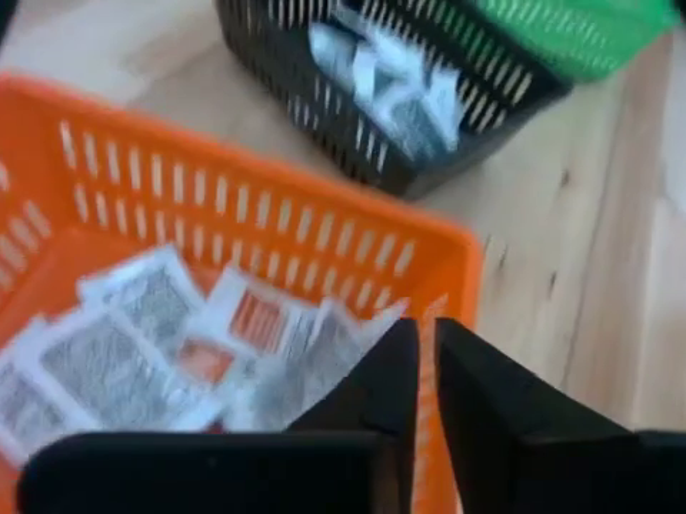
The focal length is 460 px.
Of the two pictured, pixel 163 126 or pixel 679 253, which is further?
pixel 679 253

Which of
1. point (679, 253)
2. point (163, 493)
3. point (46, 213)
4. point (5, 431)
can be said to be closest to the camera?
point (163, 493)

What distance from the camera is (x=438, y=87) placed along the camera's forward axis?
0.744ft

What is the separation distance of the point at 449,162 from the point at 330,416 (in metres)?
0.15

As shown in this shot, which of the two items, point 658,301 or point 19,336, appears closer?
point 19,336

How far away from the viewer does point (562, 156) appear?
273 mm

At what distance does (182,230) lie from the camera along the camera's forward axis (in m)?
0.17

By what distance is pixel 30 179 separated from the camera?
0.16m

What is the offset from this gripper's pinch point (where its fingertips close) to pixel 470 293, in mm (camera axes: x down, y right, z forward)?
(-9, 18, 28)

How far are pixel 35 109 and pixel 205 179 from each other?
5.2 cm

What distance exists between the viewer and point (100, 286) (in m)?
0.17

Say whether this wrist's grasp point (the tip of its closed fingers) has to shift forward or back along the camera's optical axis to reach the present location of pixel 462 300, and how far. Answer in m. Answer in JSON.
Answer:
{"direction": "forward", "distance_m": 0.026}

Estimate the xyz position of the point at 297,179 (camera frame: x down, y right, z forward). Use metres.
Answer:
(-0.024, -0.014, 0.145)

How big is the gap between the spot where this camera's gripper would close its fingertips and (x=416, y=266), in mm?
53

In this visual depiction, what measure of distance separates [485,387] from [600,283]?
190mm

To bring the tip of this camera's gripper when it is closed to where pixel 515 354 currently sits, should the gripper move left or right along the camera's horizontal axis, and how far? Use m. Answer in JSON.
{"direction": "right", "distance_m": 0.054}

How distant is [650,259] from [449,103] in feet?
0.47

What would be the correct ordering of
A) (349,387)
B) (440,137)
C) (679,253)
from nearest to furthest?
(349,387) → (440,137) → (679,253)

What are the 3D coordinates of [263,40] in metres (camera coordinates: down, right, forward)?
(-0.097, -0.035, 0.212)

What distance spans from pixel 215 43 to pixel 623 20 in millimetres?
250

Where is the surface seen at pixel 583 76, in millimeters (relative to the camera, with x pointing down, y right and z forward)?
(-131, 175, 321)

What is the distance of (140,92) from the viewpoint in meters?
0.23

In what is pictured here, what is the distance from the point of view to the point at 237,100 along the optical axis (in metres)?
0.24

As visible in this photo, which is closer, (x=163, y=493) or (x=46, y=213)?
(x=163, y=493)

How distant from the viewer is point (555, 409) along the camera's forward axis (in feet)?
0.20

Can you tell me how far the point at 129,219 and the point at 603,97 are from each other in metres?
0.32

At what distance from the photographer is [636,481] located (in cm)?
3.4
